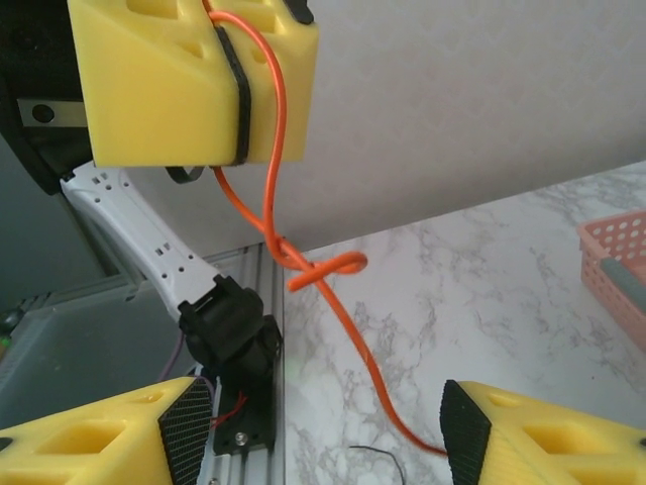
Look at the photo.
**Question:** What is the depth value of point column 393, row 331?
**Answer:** 0.515m

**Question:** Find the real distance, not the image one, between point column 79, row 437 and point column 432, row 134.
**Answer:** 0.687m

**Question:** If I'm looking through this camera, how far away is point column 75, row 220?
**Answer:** 0.753m

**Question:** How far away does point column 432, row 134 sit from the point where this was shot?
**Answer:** 0.678m

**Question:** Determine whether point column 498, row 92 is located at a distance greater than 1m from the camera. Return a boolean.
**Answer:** false

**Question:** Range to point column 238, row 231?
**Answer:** 0.758m

